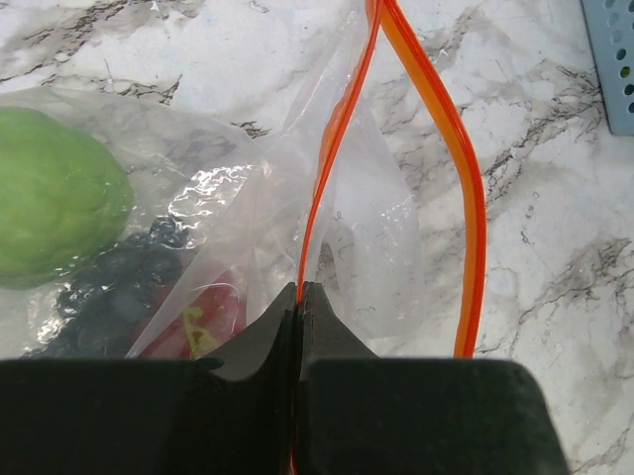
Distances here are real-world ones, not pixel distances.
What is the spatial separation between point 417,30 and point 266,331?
0.268 metres

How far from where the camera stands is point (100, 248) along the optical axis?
194 mm

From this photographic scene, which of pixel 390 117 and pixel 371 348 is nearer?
pixel 371 348

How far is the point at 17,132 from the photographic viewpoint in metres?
0.148

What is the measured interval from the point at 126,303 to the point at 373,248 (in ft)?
0.470

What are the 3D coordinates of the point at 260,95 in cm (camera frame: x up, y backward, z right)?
(9.0, -23.7, -3.7)

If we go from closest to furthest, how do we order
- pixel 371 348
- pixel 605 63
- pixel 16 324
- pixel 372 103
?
1. pixel 16 324
2. pixel 371 348
3. pixel 372 103
4. pixel 605 63

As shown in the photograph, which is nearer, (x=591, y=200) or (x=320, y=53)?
(x=320, y=53)

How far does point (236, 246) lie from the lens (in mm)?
222

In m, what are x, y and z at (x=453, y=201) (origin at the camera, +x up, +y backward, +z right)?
(0.029, -0.269, 0.092)

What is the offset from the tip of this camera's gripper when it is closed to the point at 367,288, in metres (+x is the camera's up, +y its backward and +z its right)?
(-0.009, -0.089, 0.036)

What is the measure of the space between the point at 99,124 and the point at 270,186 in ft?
0.321

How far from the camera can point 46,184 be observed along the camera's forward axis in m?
0.147

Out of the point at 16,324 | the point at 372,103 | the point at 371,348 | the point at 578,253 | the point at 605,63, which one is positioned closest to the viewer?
the point at 16,324

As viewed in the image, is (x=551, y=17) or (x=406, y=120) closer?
(x=406, y=120)

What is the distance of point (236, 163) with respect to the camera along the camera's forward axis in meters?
0.226

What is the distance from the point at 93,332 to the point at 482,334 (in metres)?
0.236

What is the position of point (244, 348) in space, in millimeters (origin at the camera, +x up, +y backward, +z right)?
(-23, -83, -16)

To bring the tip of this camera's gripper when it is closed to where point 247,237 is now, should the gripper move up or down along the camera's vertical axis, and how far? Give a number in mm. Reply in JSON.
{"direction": "up", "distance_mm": 22}

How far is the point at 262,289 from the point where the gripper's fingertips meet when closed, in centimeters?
8.1

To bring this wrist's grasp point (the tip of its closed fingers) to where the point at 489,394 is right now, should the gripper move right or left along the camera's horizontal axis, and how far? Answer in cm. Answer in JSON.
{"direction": "right", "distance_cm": 2.1}

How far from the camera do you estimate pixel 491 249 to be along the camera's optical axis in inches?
10.79

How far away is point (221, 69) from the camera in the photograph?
232mm

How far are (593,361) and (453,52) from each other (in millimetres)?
255

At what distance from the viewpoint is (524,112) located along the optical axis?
300 millimetres

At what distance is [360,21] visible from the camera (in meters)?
0.264

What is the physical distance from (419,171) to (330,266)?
0.305 feet
